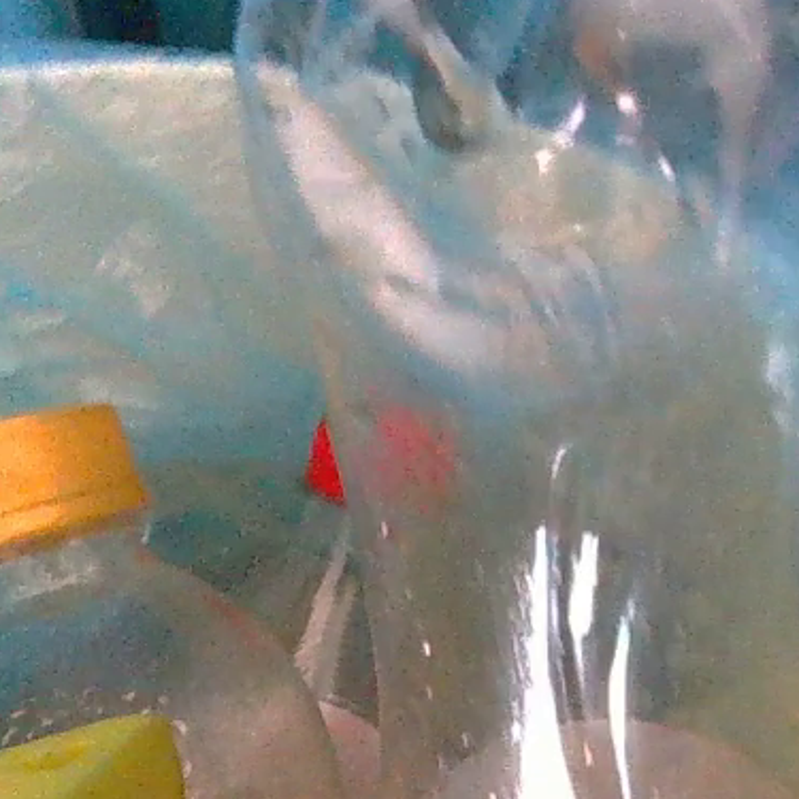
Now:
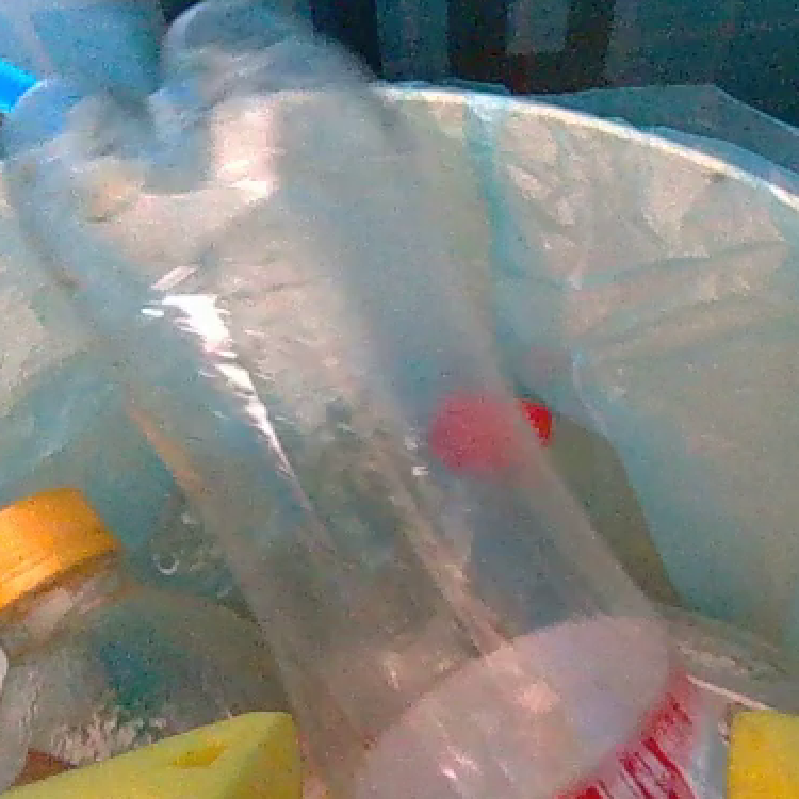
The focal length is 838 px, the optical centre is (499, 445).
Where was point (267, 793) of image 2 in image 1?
on the gripper
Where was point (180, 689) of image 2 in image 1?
out of view
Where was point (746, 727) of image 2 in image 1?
on the gripper
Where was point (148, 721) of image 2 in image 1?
out of view
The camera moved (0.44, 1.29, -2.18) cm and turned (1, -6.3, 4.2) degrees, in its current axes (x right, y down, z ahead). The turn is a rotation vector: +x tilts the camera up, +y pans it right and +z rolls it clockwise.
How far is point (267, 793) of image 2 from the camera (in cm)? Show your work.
In image 1: it moves with the camera, so can't triangulate
Depth by eye ~ 8.2 cm
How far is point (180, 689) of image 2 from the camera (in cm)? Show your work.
In image 1: out of view, so can't triangulate
Depth by eye ~ 14.6 cm
